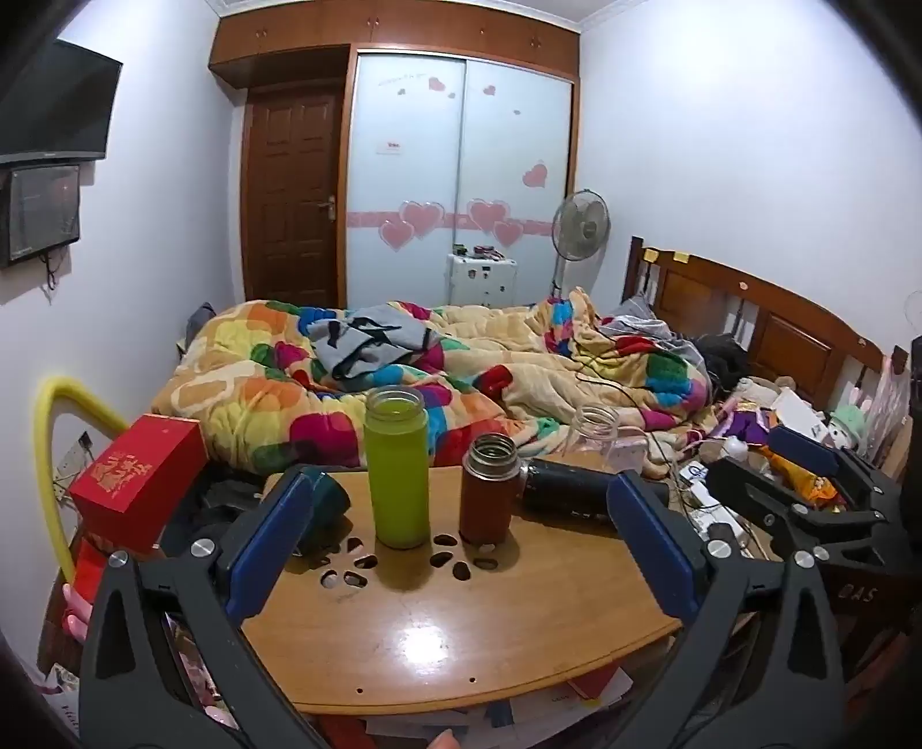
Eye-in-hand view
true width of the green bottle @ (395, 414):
6 centimeters
